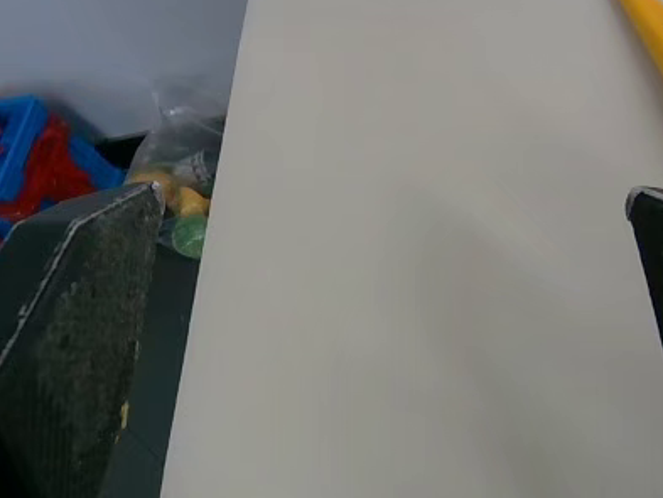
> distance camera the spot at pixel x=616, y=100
The depth is 20.6 centimetres.
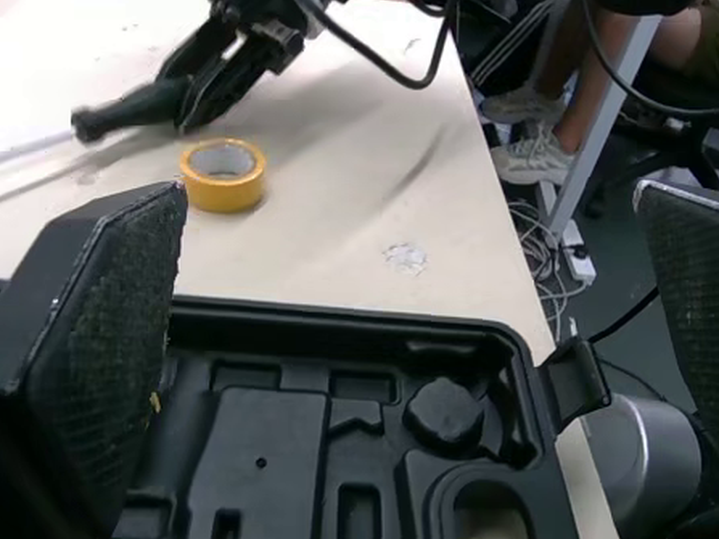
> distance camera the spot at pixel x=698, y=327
The depth is 8.2 centimetres.
